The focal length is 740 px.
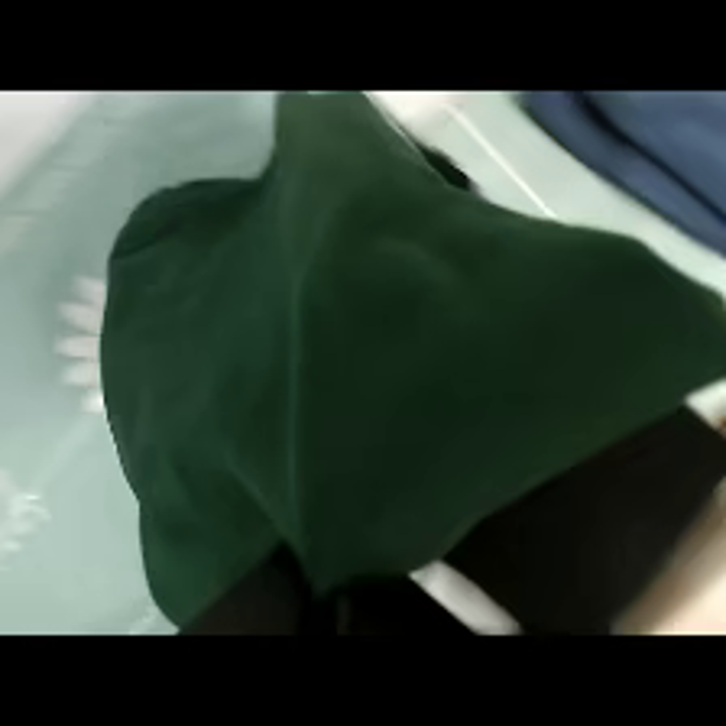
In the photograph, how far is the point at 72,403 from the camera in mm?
479

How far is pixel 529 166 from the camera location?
46.2cm

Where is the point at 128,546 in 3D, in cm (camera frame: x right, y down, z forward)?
(-12.6, 9.5, 49.9)

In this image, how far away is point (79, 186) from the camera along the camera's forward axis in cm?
45.5

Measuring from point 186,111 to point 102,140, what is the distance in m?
0.054

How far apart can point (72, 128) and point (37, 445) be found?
7.87 inches

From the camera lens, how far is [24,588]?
0.503 meters

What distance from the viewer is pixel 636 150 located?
462 mm

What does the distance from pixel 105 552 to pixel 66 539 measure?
0.027m

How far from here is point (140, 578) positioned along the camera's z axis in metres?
0.504

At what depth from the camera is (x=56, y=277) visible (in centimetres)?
46.4

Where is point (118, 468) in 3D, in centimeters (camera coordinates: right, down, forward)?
(-12.9, 4.2, 48.8)

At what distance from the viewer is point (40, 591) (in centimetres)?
50.4

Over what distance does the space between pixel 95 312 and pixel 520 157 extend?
282mm

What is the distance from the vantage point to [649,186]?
46.3 cm

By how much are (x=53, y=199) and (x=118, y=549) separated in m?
0.229

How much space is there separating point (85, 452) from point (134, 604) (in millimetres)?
111

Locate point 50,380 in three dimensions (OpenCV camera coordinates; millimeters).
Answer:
(-170, -15, 476)
